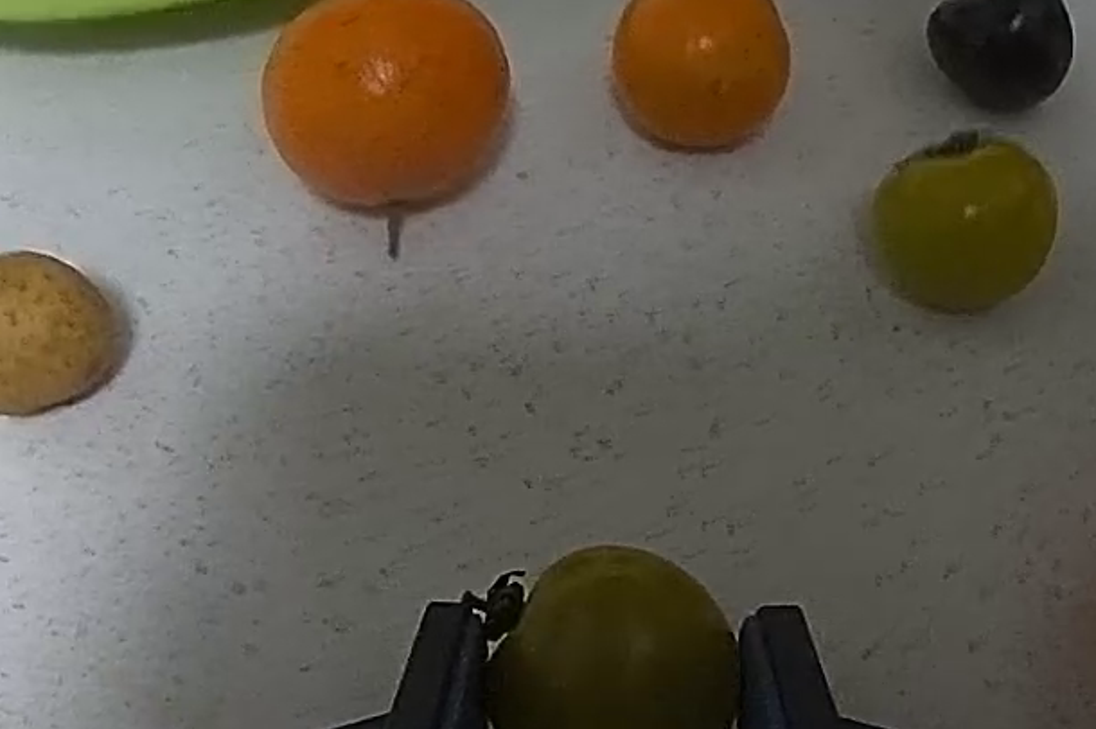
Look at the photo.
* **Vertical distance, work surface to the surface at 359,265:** 0.000 m
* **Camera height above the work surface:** 0.132 m
